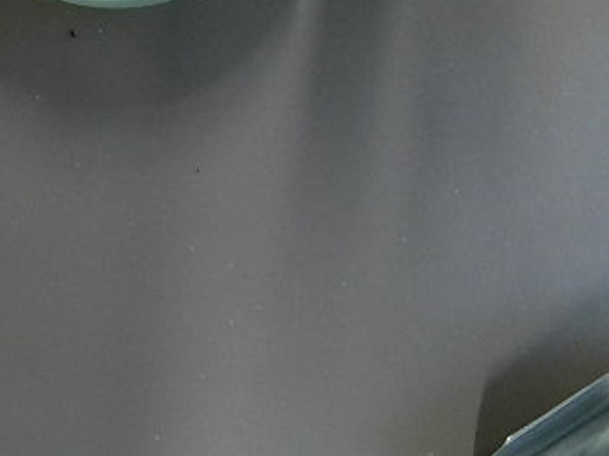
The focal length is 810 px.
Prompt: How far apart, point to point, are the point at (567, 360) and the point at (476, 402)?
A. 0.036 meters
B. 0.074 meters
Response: A. 0.036 meters

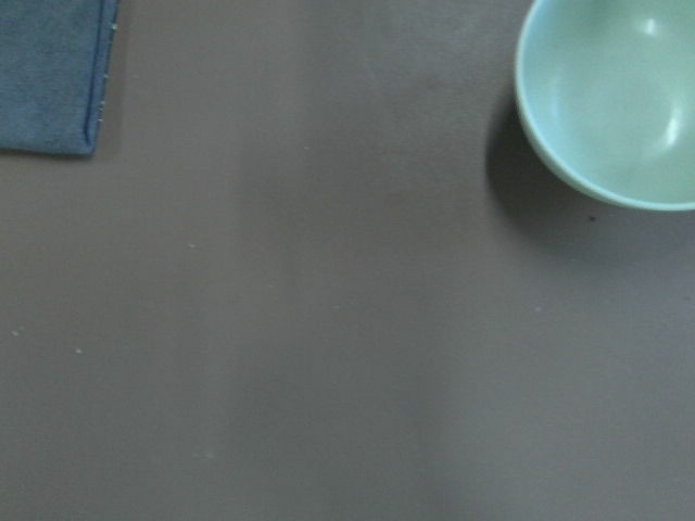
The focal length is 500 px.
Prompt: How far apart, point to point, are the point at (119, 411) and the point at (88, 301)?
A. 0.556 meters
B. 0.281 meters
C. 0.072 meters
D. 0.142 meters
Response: C. 0.072 meters

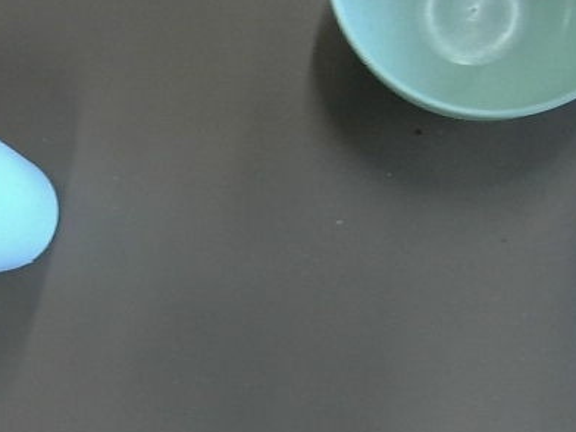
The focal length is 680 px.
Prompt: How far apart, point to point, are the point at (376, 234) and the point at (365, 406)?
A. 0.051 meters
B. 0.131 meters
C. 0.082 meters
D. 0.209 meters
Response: C. 0.082 meters

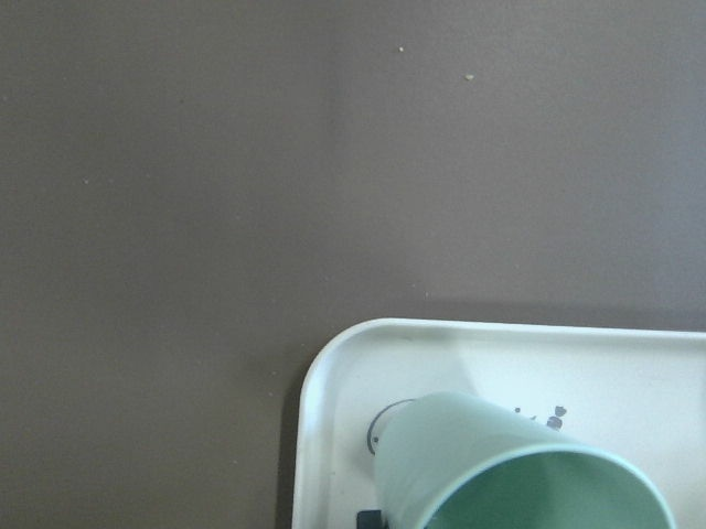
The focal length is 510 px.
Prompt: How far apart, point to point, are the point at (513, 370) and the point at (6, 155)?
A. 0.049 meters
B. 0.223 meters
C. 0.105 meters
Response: B. 0.223 meters

